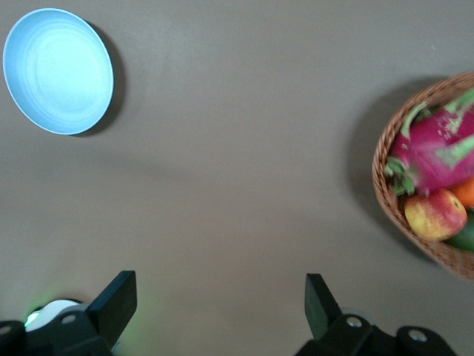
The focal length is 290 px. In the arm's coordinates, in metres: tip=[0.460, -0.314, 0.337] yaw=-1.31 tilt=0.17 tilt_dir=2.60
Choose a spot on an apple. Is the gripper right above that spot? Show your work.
Apple: pixel (435, 213)
Going straight down, the gripper lands at: (258, 176)
Error right in the image ≈ 0.244 m
Error up in the image ≈ -0.031 m
Image right, in the arm's axes = (cos(yaw), sin(yaw)) = (cos(-1.31), sin(-1.31)) = (0.258, -0.966)
Image up, in the arm's axes = (-sin(yaw), cos(yaw)) = (0.966, 0.258)
Move = error right · image right + error up · image up = 0.244 · (0.258, -0.966) + (-0.031) · (0.966, 0.258) = (0.033, -0.244) m
New position = tip + move = (0.460, -0.314) + (0.033, -0.244) = (0.493, -0.558) m
Length of the move = √(0.033² + (-0.244)²) = 0.246 m
Lined up (within 0.02 m)? 0.246 ≥ 0.02, so no
